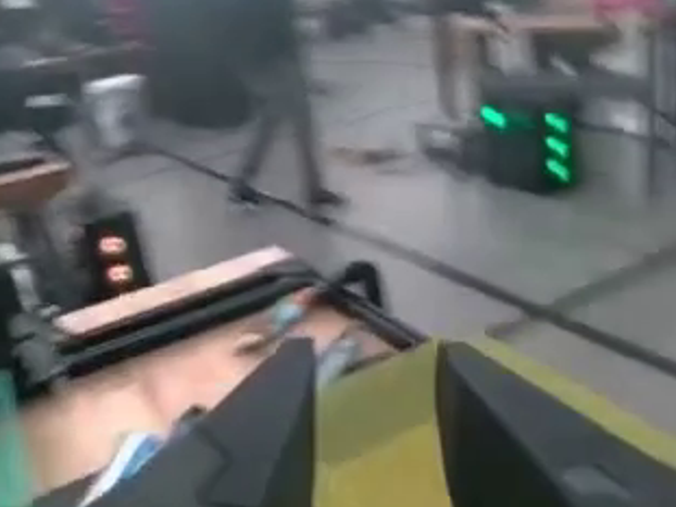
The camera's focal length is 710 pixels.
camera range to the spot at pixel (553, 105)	3.61 metres
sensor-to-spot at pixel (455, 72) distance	4.87 metres
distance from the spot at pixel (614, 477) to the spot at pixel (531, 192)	3.85 metres
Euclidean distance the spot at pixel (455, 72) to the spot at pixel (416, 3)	0.54 metres
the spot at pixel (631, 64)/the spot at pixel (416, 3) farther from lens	the spot at pixel (416, 3)
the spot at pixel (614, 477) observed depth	0.06 metres
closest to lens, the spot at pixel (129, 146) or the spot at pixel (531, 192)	the spot at pixel (531, 192)
